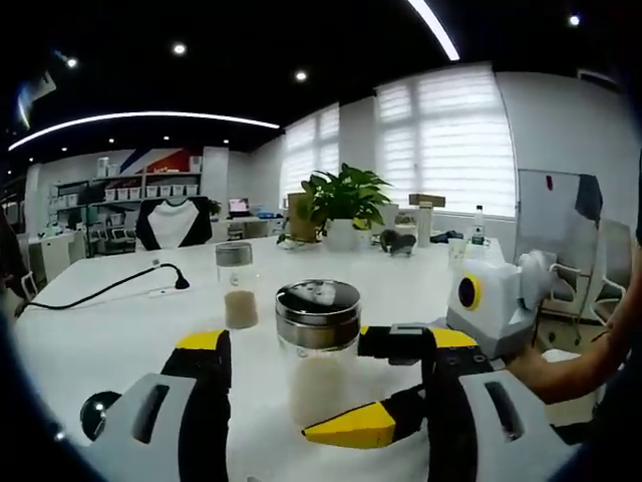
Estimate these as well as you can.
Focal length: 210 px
Q: Depth estimate for the spot at pixel (x=456, y=127), please.
a. 1.7 m
b. 0.4 m
c. 0.2 m
d. 0.8 m
A: a
Q: What's the z-distance of the spot at pixel (x=448, y=165) from the camera?
a. 9.0 m
b. 1.9 m
c. 4.1 m
d. 0.9 m
A: b
Q: Which would the camera see as farther away: the spot at pixel (x=272, y=289) or the spot at pixel (x=466, y=206)?
a. the spot at pixel (x=466, y=206)
b. the spot at pixel (x=272, y=289)
A: a
Q: Find the real distance, not the image one, between the spot at pixel (x=466, y=206) and the spot at pixel (x=456, y=127).
a. 1.8 m
b. 0.4 m
c. 0.9 m
A: c
Q: Which sits closer to the camera, the spot at pixel (x=275, y=378) or the spot at pixel (x=364, y=129), in this frame?
a. the spot at pixel (x=275, y=378)
b. the spot at pixel (x=364, y=129)
A: a
Q: How far is the spot at pixel (x=338, y=146) from me, looking through this camera?
a. 0.8 m
b. 1.3 m
c. 1.9 m
d. 3.0 m
A: d
Q: Taking depth into account, what's the distance between the spot at pixel (x=275, y=378) and the spot at pixel (x=338, y=146)?
a. 1.7 m
b. 0.9 m
c. 3.2 m
d. 6.2 m
A: c
Q: How far do you reckon the spot at pixel (x=448, y=165) is from the spot at pixel (x=272, y=289)?
a. 2.2 m
b. 1.4 m
A: a
